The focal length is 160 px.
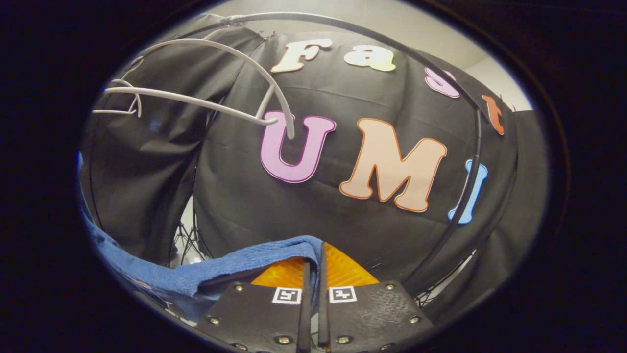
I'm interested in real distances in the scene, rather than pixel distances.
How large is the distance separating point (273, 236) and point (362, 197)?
37.6cm

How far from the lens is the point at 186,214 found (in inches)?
27.63

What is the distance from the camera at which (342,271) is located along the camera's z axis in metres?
0.089

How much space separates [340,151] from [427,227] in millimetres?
460

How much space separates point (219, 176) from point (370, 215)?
0.648 meters

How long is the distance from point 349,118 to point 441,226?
583 millimetres

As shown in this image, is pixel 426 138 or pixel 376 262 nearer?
pixel 426 138

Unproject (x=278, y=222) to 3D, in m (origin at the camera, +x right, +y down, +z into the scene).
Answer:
(-0.134, 0.182, 0.556)

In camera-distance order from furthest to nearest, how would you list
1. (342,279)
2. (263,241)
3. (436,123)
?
(263,241) → (436,123) → (342,279)

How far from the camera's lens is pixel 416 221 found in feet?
1.502

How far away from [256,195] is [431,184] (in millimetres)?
659

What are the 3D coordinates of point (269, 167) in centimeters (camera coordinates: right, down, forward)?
(-16.8, -5.4, 55.5)

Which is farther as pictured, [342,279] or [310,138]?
[310,138]

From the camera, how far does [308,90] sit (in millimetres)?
518

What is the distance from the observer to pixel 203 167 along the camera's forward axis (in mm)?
625

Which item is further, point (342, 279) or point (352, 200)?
point (352, 200)

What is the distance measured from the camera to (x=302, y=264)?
9.9 cm

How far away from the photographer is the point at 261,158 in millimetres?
562

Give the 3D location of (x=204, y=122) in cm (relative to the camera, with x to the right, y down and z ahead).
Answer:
(-54.3, -32.2, 57.0)

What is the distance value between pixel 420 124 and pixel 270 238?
2.472 ft

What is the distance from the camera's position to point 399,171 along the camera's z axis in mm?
462

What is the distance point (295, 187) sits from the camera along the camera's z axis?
537 mm

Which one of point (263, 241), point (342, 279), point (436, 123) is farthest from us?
point (263, 241)
